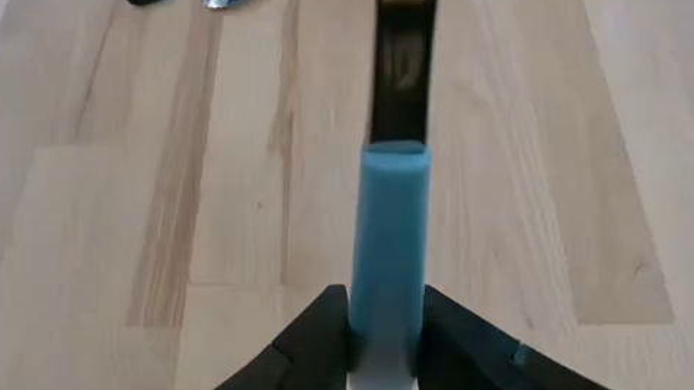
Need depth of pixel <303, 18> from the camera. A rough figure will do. 12 in.
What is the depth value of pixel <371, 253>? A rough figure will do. 3 in.
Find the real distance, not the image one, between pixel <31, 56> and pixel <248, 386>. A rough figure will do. 12 in.
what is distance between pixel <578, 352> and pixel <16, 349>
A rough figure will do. 10 in.
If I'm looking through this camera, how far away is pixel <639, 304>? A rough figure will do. 9 in.
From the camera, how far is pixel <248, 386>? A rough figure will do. 2 in.
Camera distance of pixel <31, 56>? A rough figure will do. 11 in.
